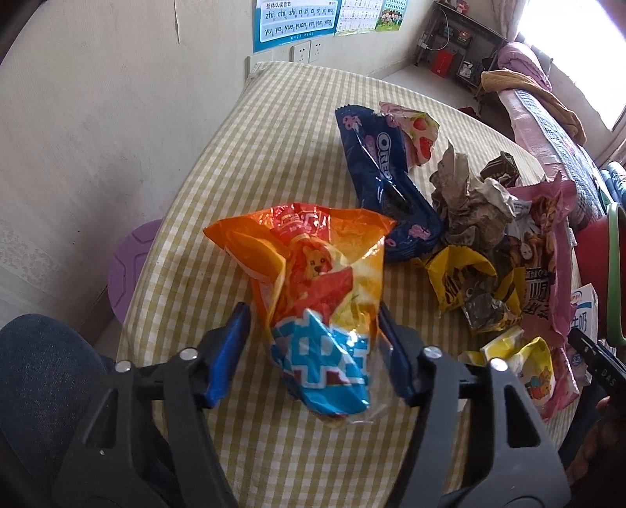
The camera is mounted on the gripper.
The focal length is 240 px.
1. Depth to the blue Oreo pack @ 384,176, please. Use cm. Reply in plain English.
From the lens, the blue Oreo pack @ 384,176 is about 17.5 cm away.
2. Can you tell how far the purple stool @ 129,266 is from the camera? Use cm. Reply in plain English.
The purple stool @ 129,266 appears at a camera distance of 35.0 cm.
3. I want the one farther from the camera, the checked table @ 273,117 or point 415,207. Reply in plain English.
Of the pair the checked table @ 273,117 and point 415,207, the one farther out is the checked table @ 273,117.
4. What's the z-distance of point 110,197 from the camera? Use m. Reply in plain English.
Point 110,197 lies at roughly 0.355 m from the camera.
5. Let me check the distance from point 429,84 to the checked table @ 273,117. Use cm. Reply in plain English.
Measured in 3D, the distance from point 429,84 to the checked table @ 273,117 is 189.0 cm.
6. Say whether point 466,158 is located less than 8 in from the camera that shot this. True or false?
true
